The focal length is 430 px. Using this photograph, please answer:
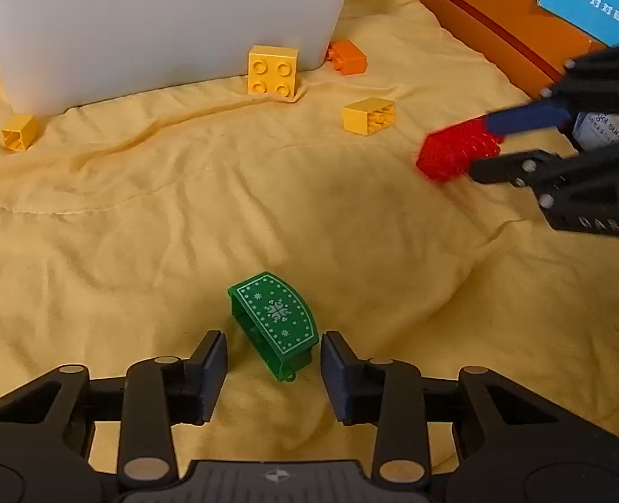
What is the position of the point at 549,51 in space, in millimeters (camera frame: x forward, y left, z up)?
(322, -225, 180)

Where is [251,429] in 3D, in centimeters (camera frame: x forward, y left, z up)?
(14.7, 2.0, -6.5)

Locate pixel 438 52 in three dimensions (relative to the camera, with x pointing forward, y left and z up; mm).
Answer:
(365, -125, 185)

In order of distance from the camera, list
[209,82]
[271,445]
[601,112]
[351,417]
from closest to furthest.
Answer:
[351,417]
[271,445]
[601,112]
[209,82]

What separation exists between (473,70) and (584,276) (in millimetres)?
219

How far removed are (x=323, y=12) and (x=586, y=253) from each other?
241 millimetres

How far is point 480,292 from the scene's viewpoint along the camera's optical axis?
205mm

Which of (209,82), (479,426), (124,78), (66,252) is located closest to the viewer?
(479,426)

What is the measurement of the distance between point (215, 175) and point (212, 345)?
0.12 m

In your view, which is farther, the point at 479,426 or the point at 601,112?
the point at 601,112

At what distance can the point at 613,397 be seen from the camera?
0.573 feet

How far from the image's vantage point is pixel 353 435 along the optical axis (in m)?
0.15

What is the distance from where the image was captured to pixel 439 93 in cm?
31.6

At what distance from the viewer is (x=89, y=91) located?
0.777 ft

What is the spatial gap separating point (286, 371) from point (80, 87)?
214mm

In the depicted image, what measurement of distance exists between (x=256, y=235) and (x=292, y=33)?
166mm

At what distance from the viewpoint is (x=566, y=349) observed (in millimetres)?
190

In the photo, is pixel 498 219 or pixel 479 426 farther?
pixel 498 219

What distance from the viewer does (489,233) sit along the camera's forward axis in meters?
0.23

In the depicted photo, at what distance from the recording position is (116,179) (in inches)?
7.99

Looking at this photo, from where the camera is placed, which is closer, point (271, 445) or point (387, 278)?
point (271, 445)

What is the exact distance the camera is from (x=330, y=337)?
0.13 metres

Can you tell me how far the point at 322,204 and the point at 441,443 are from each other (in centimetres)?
13.0
